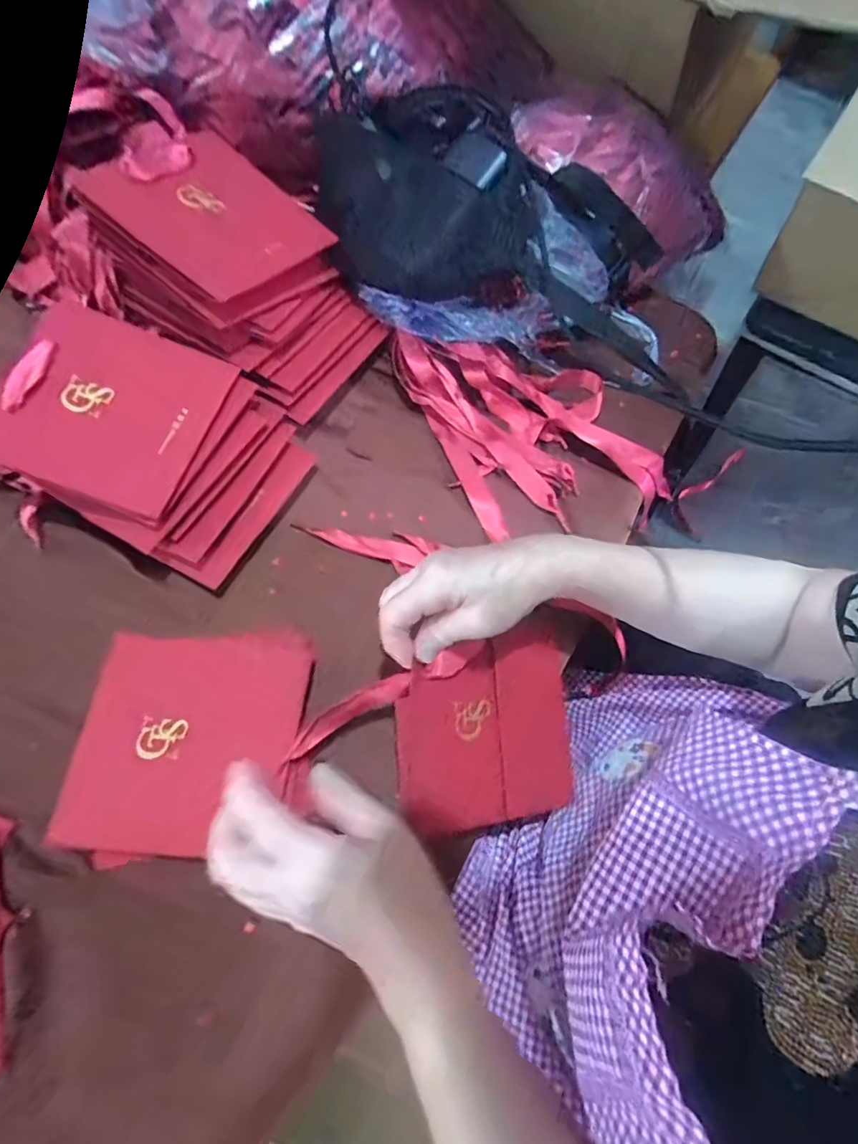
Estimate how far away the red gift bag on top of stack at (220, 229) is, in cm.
44.5
